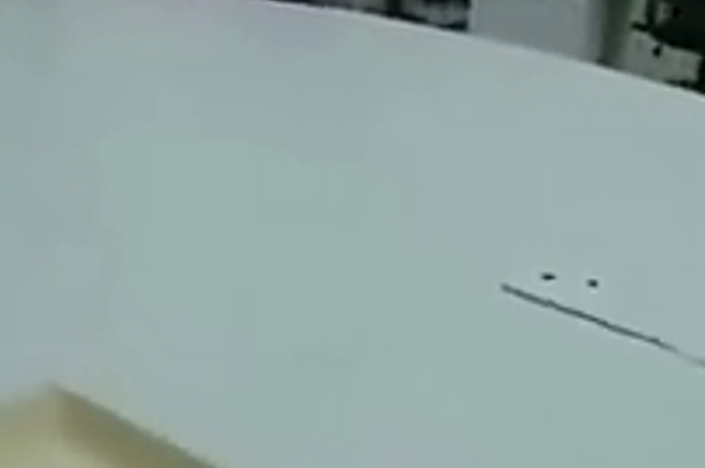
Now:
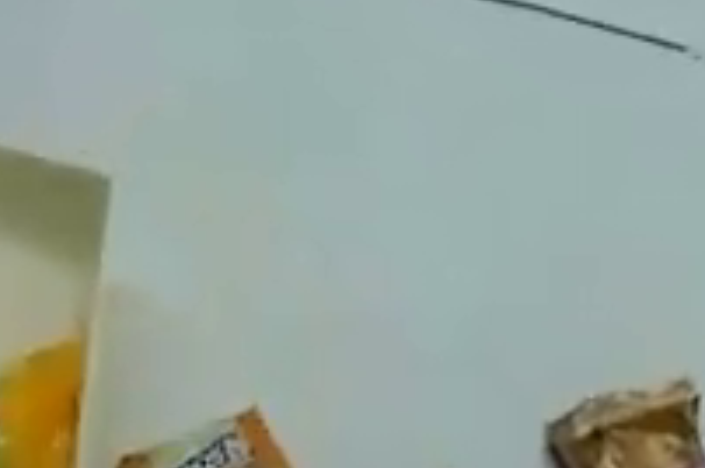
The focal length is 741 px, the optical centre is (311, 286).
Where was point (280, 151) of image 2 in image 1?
[344, 440]
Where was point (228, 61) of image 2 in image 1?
[309, 347]
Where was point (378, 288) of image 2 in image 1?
out of view
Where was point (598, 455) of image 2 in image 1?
out of view
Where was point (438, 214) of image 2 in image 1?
out of view
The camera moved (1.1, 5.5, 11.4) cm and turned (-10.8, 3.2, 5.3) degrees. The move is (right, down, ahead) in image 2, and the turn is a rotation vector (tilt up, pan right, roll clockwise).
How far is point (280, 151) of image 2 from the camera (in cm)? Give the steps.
Same point in image 1: (344, 440)
Lens distortion: small
Corrected for the turn = (344, 440) rotated by (10.8, -3.2, -5.3) degrees = (310, 297)
Disparity in y = 297 − 151 = 146 px
Pixels from centre = 297 − 286 = 11 px
Depth = (focal length × move down − pixels from centre × move ahead) ÷ disparity = (741 × 5.5 − 11 × 11.4) ÷ 146 = (4075.5 − 125.4) ÷ 146 = 3950.1 ÷ 146 = 27.1 cm
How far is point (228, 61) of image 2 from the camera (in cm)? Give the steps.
Same point in image 1: (309, 347)
Lens distortion: too large to triangulate
Estimated depth ≈ 31.9 cm
